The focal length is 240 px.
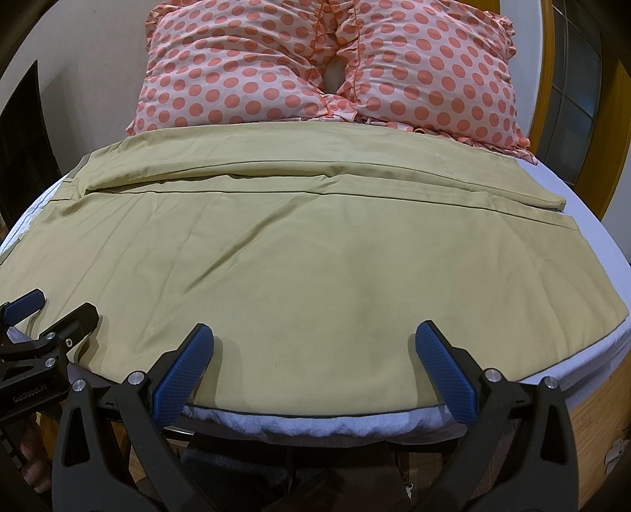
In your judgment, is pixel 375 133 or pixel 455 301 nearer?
pixel 455 301

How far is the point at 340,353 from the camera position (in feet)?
0.279

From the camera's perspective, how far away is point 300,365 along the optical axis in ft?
0.269

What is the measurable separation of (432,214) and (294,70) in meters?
0.432

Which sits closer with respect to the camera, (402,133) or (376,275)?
(376,275)

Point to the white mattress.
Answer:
(592,221)

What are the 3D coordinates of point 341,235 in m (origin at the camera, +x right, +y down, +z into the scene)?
(0.015, -0.012, 0.132)

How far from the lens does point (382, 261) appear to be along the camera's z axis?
0.118 meters

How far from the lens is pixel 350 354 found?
0.279 ft

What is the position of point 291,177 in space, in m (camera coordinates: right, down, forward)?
(-0.019, -0.066, 0.191)

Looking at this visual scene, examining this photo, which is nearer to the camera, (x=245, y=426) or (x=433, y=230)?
(x=245, y=426)

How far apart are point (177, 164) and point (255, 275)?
17.9 cm

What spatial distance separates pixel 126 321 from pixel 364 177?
0.628 ft

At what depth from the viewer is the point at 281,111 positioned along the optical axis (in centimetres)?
35.3

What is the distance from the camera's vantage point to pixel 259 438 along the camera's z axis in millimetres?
68

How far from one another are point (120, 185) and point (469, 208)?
1.173ft

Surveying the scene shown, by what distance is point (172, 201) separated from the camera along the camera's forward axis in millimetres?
180

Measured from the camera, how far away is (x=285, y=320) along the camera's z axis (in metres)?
0.096
